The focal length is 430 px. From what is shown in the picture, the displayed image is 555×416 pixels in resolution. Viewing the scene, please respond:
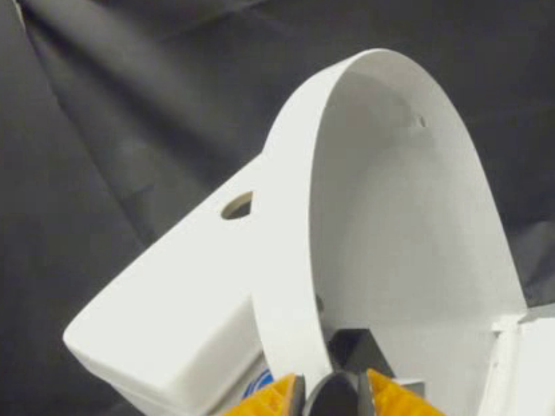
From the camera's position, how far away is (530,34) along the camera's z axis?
0.669 m

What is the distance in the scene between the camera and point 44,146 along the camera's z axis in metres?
1.085

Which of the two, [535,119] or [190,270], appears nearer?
[190,270]

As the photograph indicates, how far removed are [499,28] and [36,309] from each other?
1.379 m

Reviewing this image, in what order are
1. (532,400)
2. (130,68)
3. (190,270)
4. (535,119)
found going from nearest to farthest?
1. (190,270)
2. (532,400)
3. (535,119)
4. (130,68)

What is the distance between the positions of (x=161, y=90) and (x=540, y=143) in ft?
3.020

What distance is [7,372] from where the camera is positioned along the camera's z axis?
945 millimetres

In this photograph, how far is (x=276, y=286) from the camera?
14.5cm

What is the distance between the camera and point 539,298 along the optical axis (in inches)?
40.63

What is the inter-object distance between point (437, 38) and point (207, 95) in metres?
0.549

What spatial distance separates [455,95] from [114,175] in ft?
3.162

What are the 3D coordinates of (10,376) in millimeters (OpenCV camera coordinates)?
(-778, 532, 947)

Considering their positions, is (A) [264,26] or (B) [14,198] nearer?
(A) [264,26]

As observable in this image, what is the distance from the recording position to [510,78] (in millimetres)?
748

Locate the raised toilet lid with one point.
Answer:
(392, 216)

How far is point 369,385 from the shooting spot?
0.410ft

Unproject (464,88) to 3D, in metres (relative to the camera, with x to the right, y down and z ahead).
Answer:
(0.380, -0.285, 0.799)

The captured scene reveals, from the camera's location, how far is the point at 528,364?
386mm
